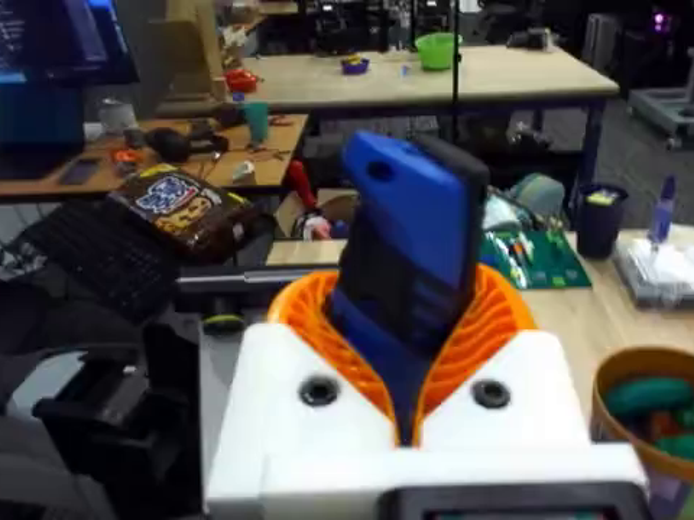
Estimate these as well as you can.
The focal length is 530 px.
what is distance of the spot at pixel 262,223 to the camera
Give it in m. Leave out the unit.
0.95
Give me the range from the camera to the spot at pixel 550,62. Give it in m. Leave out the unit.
2.53
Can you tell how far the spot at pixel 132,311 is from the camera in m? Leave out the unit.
0.84
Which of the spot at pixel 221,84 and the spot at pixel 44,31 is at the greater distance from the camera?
spot at pixel 221,84
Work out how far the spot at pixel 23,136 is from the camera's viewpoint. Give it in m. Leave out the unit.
1.81
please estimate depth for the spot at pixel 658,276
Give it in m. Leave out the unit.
0.71
